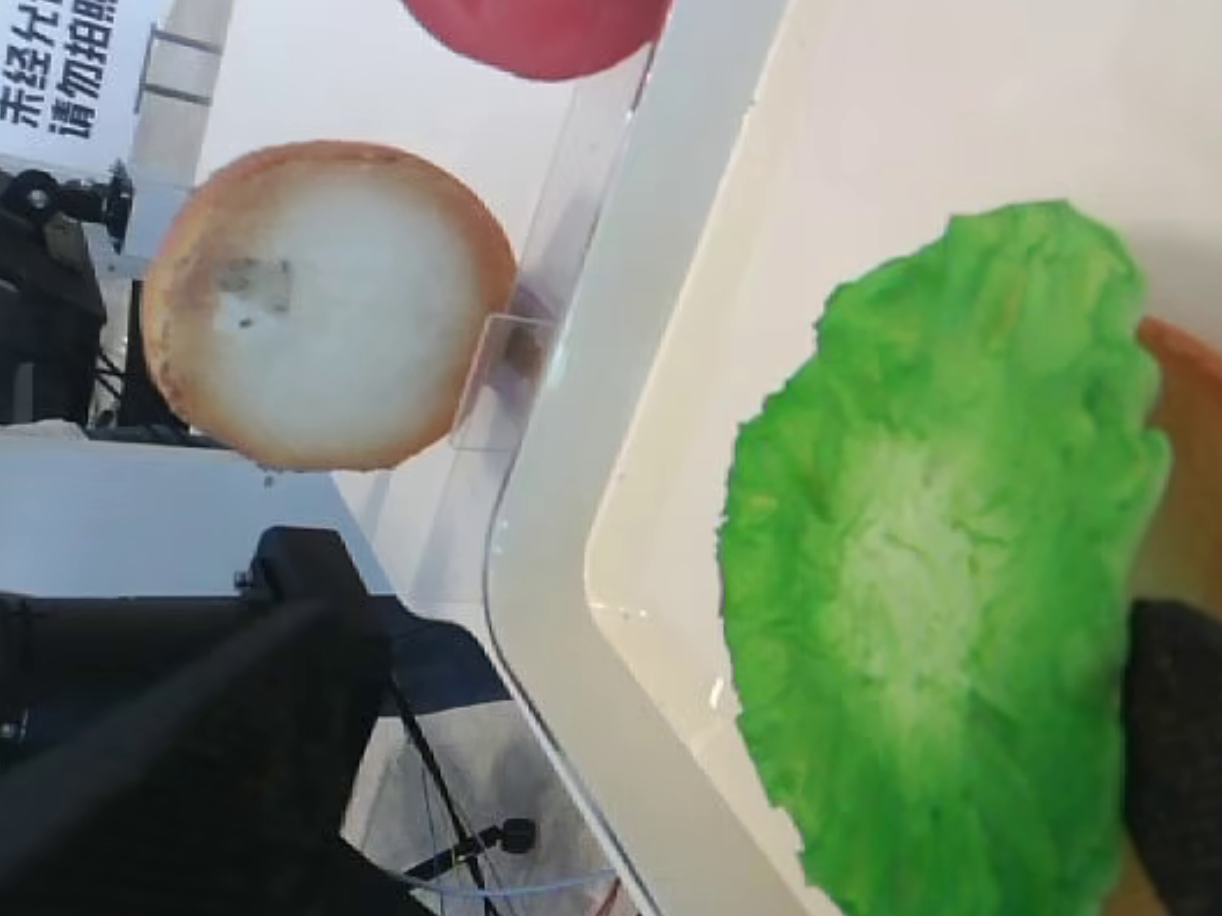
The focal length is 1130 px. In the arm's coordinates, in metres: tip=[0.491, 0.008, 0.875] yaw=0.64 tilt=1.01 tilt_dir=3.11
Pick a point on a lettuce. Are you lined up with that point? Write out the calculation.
Lettuce: at (940, 594)
Going straight down, the gripper lands at: (861, 672)
Offset right in the picture ~ 0.012 m
Offset up in the picture ~ 0.009 m
Picture right, in the arm's axes = (cos(yaw), sin(yaw)) = (cos(0.64), sin(0.64)) = (0.802, 0.597)
Picture up, in the arm's axes = (-sin(yaw), cos(yaw)) = (-0.597, 0.802)
Move = offset right * picture right + offset up * picture up = 0.012 * (0.802, 0.597) + 0.009 * (-0.597, 0.802) = (0.004, 0.014) m
New position = tip + move = (0.491, 0.008) + (0.004, 0.014) = (0.495, 0.022) m
Distance to move = sqrt(0.004**2 + 0.014**2) = 0.015 m
Lined up (within 0.02 m)? 0.015 < 0.02, so yes
